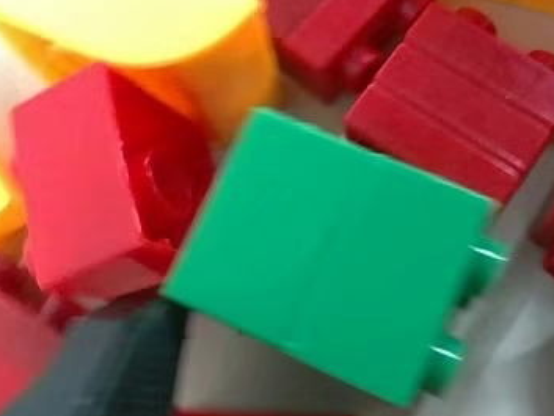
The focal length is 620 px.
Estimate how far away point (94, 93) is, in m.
0.093
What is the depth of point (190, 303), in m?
0.084
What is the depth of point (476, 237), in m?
0.082
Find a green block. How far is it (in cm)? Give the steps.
Position in the image: (330, 248)
Edges: (208, 196), (455, 308)
Span in pixels = √((455 - 208)² + (308 - 196)²) = 271 px
Real span ≈ 3.7 cm
Depth = focal length × real span / span in pixels = 620 × 3.7 / 271 = 8.5 cm
